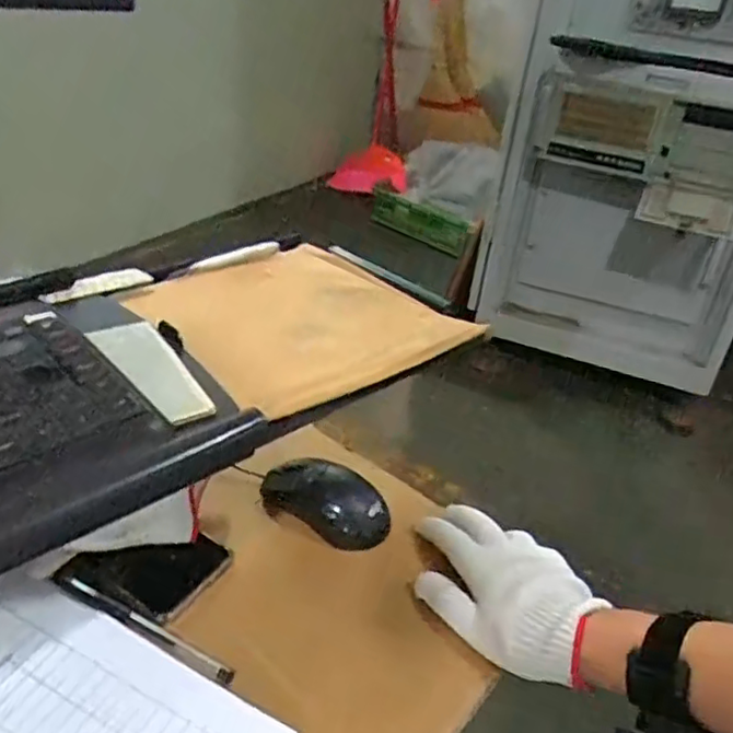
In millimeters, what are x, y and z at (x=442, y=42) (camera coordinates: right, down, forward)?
(266, -1134, 2384)

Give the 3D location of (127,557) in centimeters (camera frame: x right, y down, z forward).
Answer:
(-17.3, 13.8, 50.6)

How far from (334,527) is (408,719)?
6.03 inches

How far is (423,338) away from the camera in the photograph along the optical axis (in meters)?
0.51

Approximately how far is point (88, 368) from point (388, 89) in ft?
7.49

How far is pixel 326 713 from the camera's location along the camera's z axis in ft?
1.51

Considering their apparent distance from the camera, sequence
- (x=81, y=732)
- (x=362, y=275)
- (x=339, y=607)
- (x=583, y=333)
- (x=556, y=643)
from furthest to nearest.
(x=583, y=333) > (x=362, y=275) > (x=339, y=607) > (x=556, y=643) > (x=81, y=732)

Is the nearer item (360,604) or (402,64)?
(360,604)

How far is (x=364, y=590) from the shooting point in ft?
1.76

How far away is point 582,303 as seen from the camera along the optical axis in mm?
1631

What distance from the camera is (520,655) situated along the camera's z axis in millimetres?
474

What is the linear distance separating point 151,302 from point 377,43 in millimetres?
2096

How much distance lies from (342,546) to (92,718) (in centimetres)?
21.0

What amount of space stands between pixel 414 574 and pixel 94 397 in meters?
0.29

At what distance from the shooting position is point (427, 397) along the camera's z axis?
1.876ft

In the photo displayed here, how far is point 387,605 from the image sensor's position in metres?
0.53

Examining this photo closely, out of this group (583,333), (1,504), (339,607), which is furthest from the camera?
(583,333)

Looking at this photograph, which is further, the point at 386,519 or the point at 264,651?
the point at 386,519

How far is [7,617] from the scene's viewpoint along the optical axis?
464mm

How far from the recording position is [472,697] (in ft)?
1.55

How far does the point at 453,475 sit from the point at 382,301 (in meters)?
0.17

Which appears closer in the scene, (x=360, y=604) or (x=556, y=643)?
(x=556, y=643)

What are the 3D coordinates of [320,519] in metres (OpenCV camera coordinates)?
(-0.038, 0.123, 0.568)
